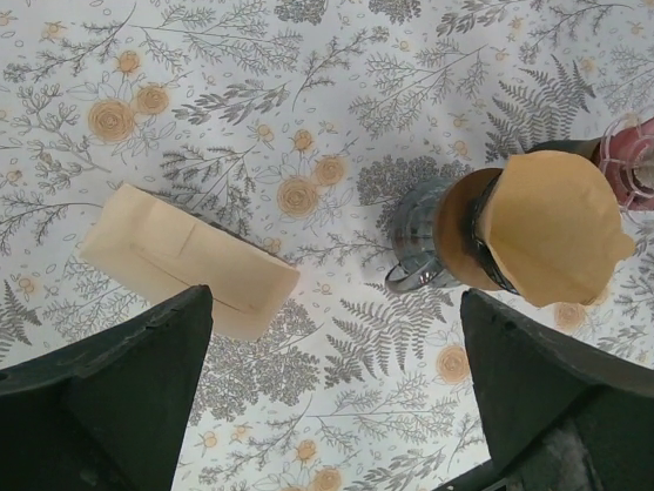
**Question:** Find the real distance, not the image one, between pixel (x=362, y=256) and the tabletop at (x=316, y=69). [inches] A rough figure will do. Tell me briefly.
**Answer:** From pixel (x=362, y=256) to the tabletop at (x=316, y=69) it is 7in.

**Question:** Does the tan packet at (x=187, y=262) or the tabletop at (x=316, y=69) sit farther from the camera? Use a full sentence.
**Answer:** Ranking the tan packet at (x=187, y=262) and the tabletop at (x=316, y=69) by depth, the farther comes out as the tabletop.

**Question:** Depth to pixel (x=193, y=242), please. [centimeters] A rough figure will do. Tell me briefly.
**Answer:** The estimated depth of pixel (x=193, y=242) from the camera is 30cm.

